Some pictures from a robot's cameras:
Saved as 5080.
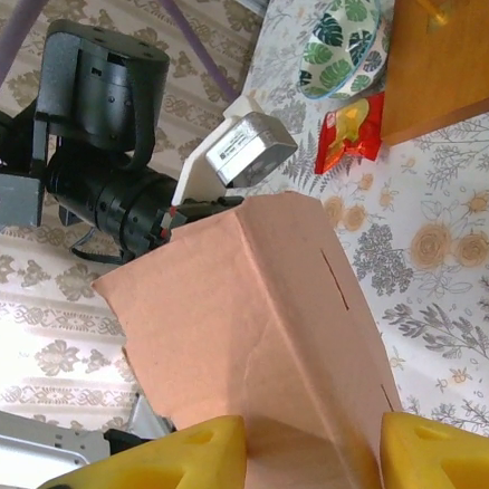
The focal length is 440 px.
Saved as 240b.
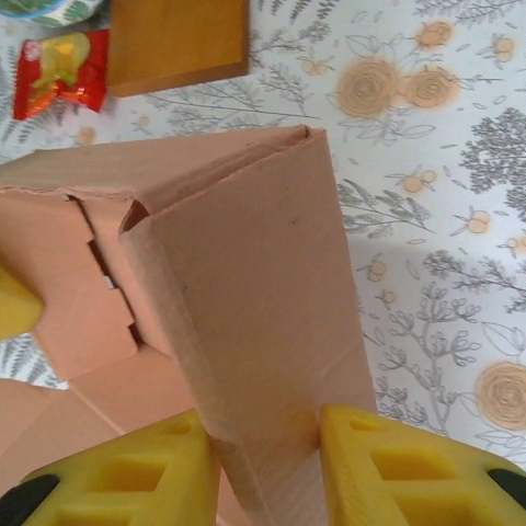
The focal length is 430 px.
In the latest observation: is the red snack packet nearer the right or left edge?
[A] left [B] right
A

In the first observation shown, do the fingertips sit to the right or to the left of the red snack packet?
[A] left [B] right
A

